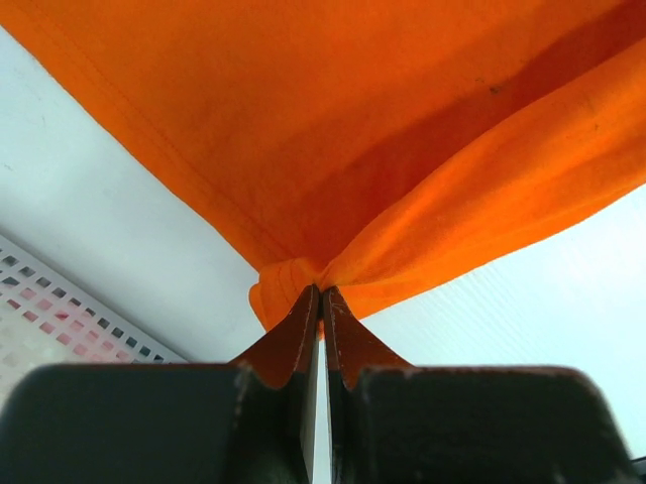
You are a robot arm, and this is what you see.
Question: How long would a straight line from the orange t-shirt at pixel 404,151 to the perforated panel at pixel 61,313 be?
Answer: around 0.215 m

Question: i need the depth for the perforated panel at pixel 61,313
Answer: around 0.231 m

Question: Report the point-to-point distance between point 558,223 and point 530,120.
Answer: around 0.057 m

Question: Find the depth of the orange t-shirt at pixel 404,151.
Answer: around 0.189 m

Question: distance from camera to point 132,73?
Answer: around 0.186 m

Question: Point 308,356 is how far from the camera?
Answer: around 0.084 m

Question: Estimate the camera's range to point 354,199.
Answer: around 0.205 m

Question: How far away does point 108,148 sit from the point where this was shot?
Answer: around 0.211 m

